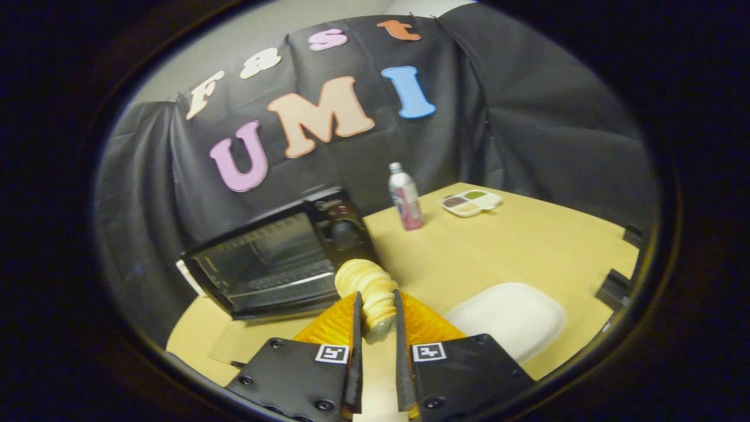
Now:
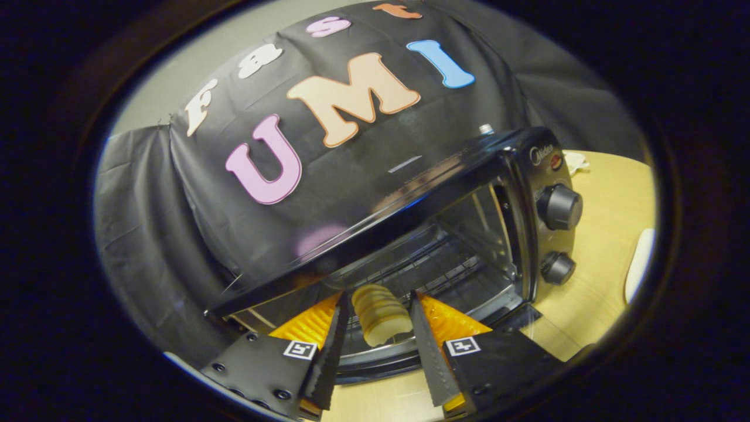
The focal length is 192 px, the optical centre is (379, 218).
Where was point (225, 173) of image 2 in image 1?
[208, 158]
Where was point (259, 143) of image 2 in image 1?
[239, 142]
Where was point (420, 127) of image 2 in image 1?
[367, 151]
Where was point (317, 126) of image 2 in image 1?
[284, 138]
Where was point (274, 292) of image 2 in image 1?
[219, 241]
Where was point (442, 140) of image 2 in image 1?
[381, 165]
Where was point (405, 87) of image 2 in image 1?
[363, 114]
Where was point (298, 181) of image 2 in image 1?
[262, 179]
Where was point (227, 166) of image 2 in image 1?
[211, 154]
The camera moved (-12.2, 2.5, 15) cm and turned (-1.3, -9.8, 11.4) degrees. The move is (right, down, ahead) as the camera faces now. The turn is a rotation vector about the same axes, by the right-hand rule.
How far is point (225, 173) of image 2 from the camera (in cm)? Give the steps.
Same point in image 1: (208, 158)
Lens distortion: too large to triangulate
Estimated depth ≈ 53.9 cm
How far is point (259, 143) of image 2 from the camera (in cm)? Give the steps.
Same point in image 1: (239, 142)
Lens distortion: too large to triangulate
Estimated depth ≈ 50.9 cm
